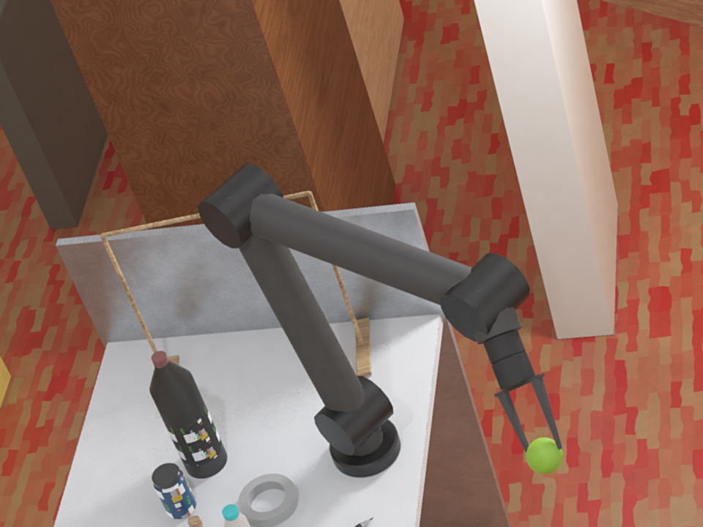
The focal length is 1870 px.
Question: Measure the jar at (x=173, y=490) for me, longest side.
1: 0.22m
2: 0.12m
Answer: 2

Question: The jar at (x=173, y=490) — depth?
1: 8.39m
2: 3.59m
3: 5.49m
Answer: 2

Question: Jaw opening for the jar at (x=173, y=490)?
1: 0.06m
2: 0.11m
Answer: 1

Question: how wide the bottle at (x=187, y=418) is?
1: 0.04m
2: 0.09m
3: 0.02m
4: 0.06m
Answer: 2

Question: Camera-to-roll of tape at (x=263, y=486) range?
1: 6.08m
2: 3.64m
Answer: 2

